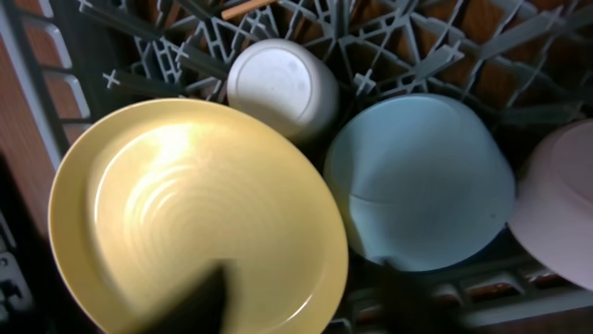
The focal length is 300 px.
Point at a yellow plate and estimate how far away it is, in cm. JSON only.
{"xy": [186, 189], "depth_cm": 19.0}
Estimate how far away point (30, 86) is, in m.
0.198
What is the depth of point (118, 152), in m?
0.183
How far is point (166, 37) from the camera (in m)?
0.269
